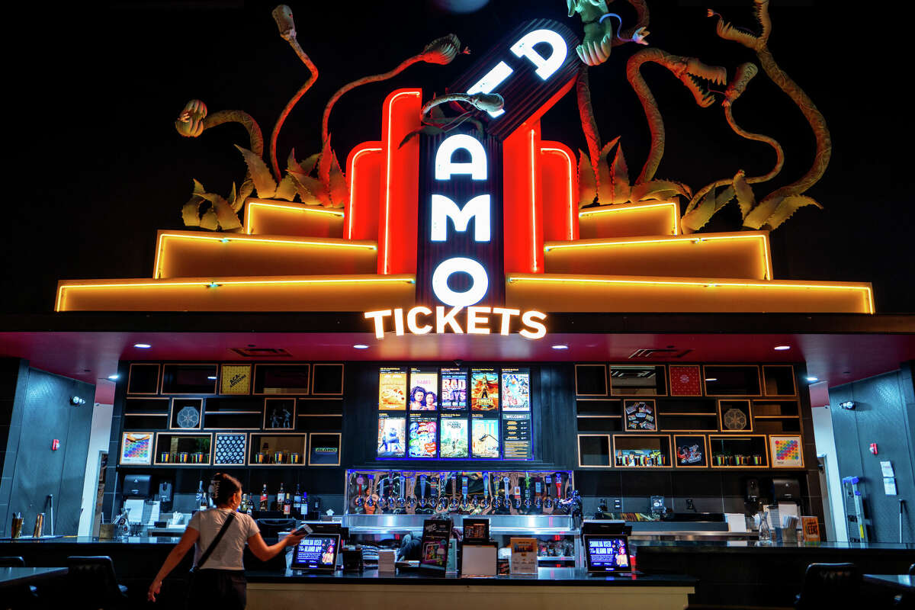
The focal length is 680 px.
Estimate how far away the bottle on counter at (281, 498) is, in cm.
921.9
